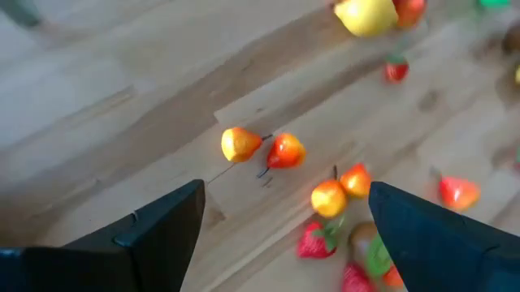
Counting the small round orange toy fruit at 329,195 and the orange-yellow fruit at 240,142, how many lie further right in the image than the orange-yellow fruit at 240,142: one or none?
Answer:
One.
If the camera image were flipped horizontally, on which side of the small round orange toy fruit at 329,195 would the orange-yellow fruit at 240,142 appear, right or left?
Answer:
Right.
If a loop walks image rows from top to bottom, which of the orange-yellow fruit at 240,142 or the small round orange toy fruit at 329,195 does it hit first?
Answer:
The orange-yellow fruit.
